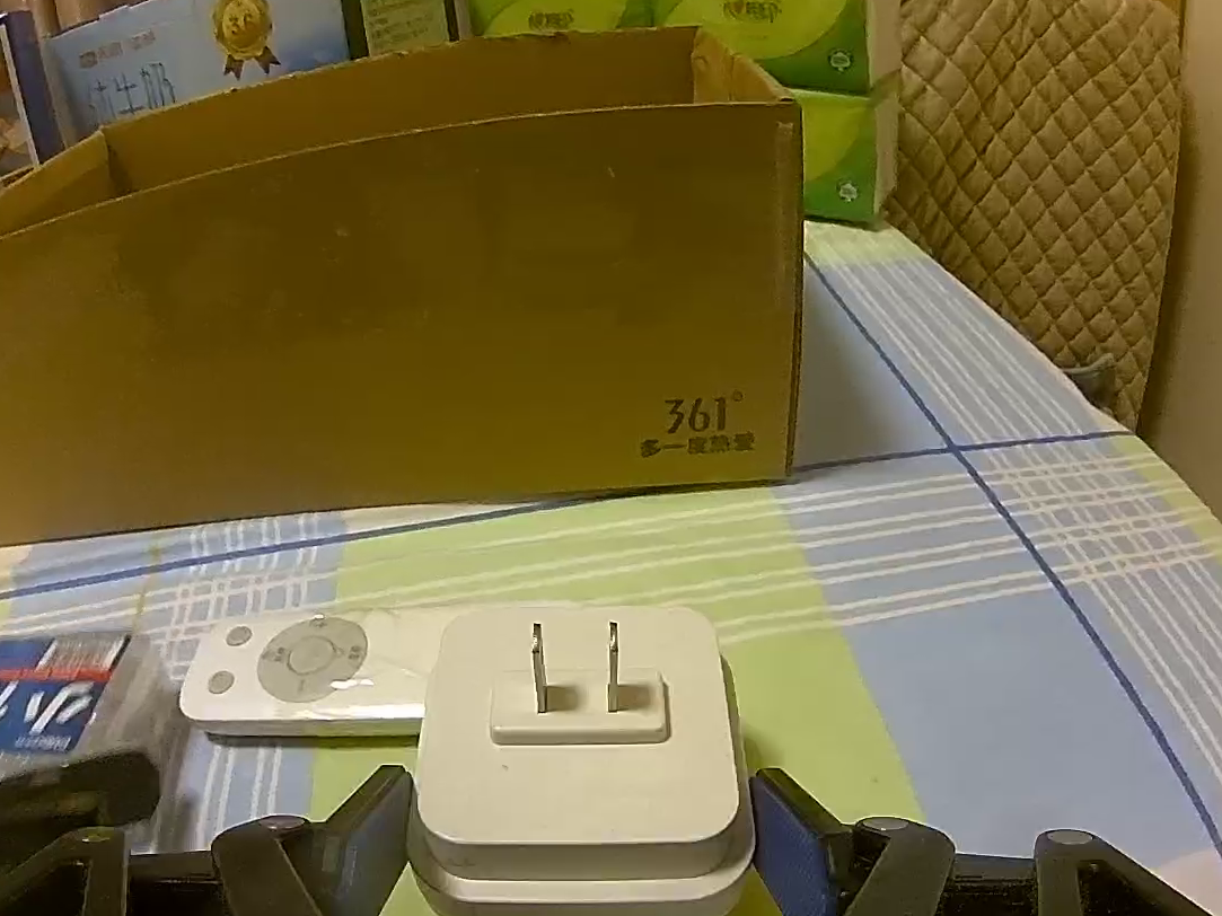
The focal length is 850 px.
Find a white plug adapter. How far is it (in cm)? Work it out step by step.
Position in the image: (579, 763)
Opposite edges: (414, 768), (744, 768)
Size in pixels = 744 - 414 = 330 px
True size ≈ 5.0 cm
Distance from the camera = focal length × true size / size in pixels = 850 × 5.0 / 330 = 12.9 cm
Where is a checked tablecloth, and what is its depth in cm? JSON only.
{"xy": [1092, 650], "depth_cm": 21.0}
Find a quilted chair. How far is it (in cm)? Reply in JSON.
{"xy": [1036, 142], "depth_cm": 56.7}
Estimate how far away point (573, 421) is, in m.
0.260
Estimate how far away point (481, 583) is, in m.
0.256
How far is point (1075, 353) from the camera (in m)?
0.677
